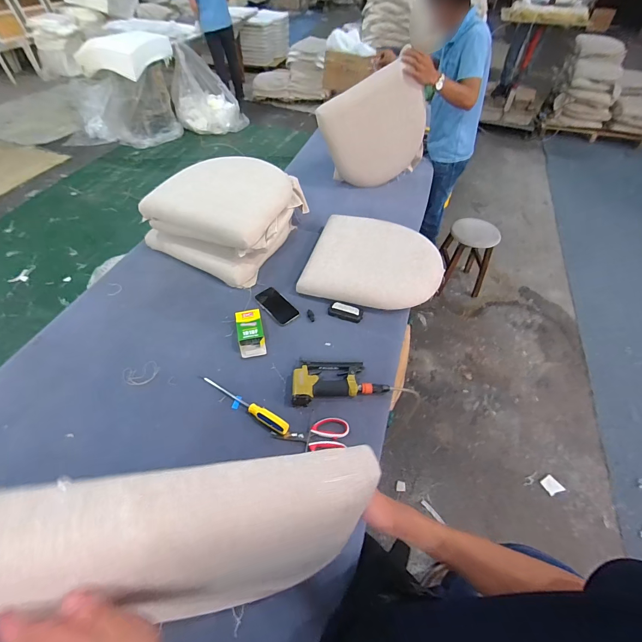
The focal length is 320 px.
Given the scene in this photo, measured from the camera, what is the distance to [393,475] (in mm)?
1431

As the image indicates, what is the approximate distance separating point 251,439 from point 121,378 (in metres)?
0.402

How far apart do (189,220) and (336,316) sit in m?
0.616

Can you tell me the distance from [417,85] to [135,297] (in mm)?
1407

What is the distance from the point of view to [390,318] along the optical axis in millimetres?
1034

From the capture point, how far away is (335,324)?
1.012m

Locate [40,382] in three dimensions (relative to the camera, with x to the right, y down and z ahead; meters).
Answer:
(-0.743, 0.161, 0.818)

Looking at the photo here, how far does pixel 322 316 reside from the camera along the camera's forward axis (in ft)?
3.371

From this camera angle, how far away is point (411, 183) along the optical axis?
162.8 centimetres

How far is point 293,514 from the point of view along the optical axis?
1.085ft

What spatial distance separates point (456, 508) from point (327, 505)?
1.338m

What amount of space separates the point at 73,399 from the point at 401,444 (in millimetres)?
1278

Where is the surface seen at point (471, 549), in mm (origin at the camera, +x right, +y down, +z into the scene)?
(179, 274, 399)

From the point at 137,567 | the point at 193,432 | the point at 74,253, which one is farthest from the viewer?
the point at 74,253

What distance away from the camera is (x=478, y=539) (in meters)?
0.403

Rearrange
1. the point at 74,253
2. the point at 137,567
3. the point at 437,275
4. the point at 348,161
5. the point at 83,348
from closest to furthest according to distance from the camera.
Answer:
1. the point at 137,567
2. the point at 83,348
3. the point at 437,275
4. the point at 348,161
5. the point at 74,253

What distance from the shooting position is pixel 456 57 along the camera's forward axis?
1.540m

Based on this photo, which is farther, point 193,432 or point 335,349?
point 335,349

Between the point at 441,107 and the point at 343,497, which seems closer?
the point at 343,497

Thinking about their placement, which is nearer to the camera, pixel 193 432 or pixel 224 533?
pixel 224 533

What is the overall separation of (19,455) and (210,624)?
54.8 centimetres

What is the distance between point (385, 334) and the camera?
0.995 meters

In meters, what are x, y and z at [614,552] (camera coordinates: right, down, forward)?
(1.068, 0.844, 1.237)
